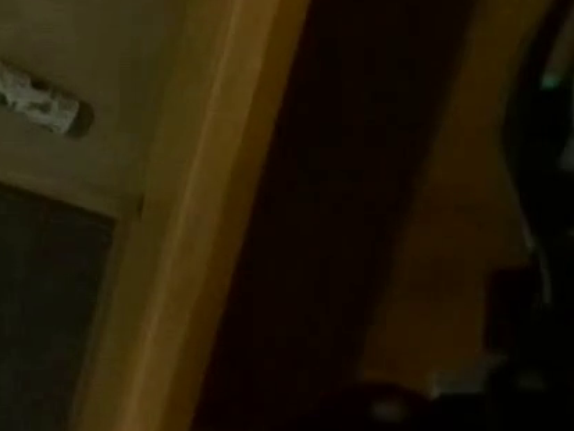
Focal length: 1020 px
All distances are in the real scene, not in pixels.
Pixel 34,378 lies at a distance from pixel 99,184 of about 0.240 m.
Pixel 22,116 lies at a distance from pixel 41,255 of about 0.156 m.
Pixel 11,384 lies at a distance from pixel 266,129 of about 0.919 m.
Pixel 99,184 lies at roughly 1.129 m from the camera.
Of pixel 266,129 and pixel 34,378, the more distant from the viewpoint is pixel 34,378.
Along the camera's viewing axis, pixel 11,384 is 1.180 m out.
